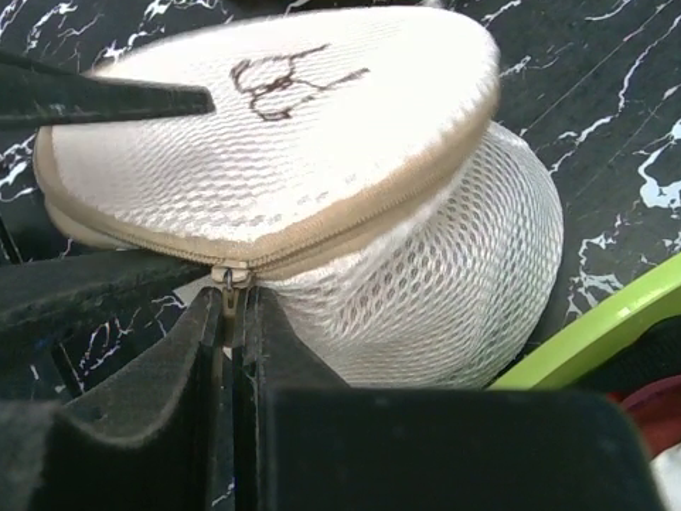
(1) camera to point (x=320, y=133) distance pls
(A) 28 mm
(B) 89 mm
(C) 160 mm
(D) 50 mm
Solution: (C)
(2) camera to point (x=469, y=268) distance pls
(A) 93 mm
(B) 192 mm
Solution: (B)
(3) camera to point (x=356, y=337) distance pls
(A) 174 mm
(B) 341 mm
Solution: (A)
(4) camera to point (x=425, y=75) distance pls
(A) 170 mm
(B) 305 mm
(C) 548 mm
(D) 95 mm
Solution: (A)
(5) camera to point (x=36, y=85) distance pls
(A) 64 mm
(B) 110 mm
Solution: (B)
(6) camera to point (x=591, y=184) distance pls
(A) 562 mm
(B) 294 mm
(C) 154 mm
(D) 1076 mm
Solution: (B)
